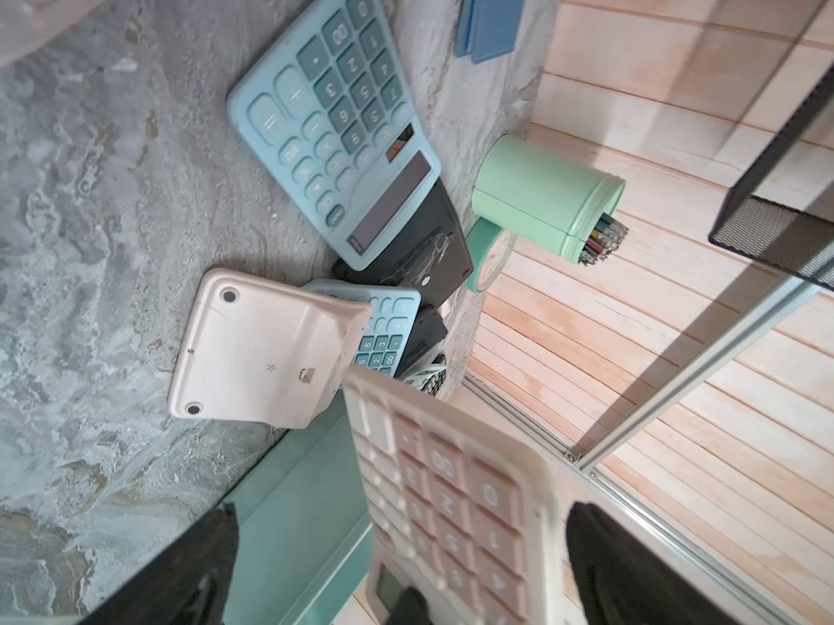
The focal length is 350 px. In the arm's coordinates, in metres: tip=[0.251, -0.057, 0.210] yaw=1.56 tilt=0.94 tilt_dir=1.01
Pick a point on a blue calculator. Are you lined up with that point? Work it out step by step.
Blue calculator: pixel (318, 107)
Going straight down, the gripper lands at: (101, 216)
Gap right in the image ≈ 0.128 m
Gap up in the image ≈ 0.012 m
Image right, in the arm's axes = (cos(yaw), sin(yaw)) = (cos(1.56), sin(1.56)) = (0.011, 1.000)
Image up, in the arm's axes = (-sin(yaw), cos(yaw)) = (-1.000, 0.011)
Move = gap right × image right + gap up × image up = 0.128 × (0.011, 1.000) + 0.012 × (-1.000, 0.011) = (-0.011, 0.128) m
Goal = tip + move = (0.251, -0.057) + (-0.011, 0.128) = (0.240, 0.071) m
Distance to move = √((-0.011)² + 0.128²) = 0.128 m
Lined up (within 0.02 m)? 0.128 ≥ 0.02, so no
